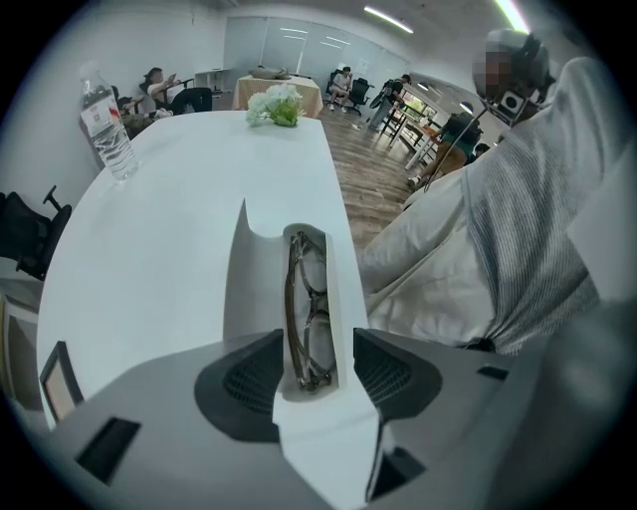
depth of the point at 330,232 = 20.1 centimeters
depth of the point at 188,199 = 17.2 centimeters
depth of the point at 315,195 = 22.6 centimeters
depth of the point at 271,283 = 15.4 centimeters
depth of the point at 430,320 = 27.5 centimeters
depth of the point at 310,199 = 22.0 centimeters
